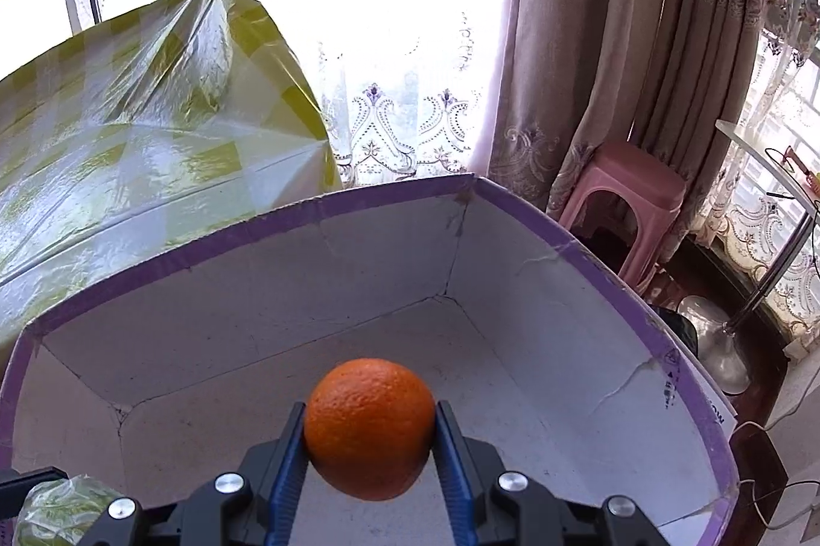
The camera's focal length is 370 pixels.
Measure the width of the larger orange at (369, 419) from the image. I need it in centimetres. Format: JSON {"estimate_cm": 4}
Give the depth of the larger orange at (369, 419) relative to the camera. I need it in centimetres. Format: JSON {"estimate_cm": 9}
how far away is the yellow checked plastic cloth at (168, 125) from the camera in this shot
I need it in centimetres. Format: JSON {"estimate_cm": 30}
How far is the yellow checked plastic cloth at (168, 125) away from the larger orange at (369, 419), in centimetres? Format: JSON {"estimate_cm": 37}
